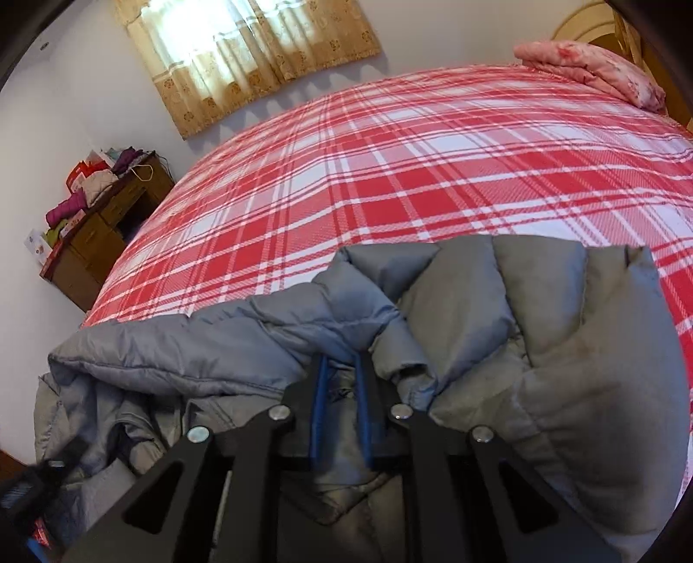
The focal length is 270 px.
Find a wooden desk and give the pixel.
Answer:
(108,225)

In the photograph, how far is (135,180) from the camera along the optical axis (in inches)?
54.82

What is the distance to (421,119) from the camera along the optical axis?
31.3 cm

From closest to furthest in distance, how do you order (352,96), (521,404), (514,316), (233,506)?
1. (233,506)
2. (521,404)
3. (514,316)
4. (352,96)

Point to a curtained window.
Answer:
(251, 52)

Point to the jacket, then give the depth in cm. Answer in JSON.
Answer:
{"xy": [563, 347], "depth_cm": 6.5}

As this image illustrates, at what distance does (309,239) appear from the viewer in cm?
20.8

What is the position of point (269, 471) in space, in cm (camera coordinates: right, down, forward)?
(-1.7, 4.3, 5.3)

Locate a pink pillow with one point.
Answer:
(594,69)

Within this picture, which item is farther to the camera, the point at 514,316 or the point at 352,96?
the point at 352,96

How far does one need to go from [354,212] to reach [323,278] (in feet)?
0.333

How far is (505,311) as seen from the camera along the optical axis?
8.8cm

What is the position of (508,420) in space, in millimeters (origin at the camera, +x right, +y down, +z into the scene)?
(54, 40, 64)

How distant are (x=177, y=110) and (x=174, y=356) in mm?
2169

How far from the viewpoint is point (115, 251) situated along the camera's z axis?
3.907 feet

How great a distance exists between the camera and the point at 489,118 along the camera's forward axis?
26.0cm

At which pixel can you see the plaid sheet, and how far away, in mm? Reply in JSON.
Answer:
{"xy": [433, 165], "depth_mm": 218}

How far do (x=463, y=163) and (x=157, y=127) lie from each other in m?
2.340

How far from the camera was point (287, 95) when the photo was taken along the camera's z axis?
1.464m

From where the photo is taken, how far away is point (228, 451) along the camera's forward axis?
62 mm

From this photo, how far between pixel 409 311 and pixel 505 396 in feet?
0.193

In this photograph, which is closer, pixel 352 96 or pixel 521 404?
pixel 521 404
